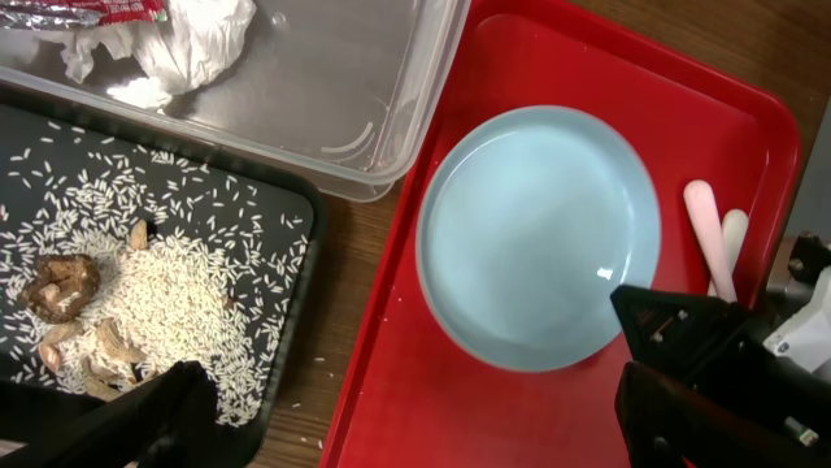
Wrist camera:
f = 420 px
Could you tell me the side and height adjustment to line the gripper up with the black tray at [35, 408]?
A) right 9.2 inches and up 5.3 inches B) left 9.2 inches and up 5.3 inches C) left 9.2 inches and down 5.3 inches D) right 9.2 inches and down 5.3 inches
-> C) left 9.2 inches and down 5.3 inches
Is the bowl at [540, 219] still farther away than 18 inches along the line the tool tip is pointing?
A) No B) Yes
-> A) No
How far forward is the black tray at [35, 408], measured from the fingertips along where the gripper points?
A) 4.4 inches B) 8.1 inches C) 1.3 inches D) 2.4 inches
-> A) 4.4 inches
Give the horizontal offset in the image from the fingertips to the bowl at [540, 219].
A) left 3.6 inches B) right 3.6 inches
-> B) right 3.6 inches
